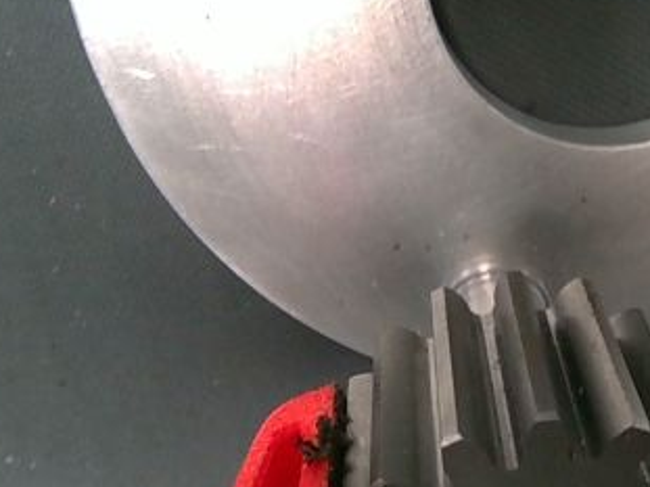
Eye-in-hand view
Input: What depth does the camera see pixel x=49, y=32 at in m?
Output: 0.114 meters
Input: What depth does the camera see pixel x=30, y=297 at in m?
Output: 0.135 meters
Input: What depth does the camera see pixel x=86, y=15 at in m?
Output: 0.107 meters
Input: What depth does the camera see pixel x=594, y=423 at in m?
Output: 0.074 meters
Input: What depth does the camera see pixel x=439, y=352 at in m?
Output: 0.084 meters
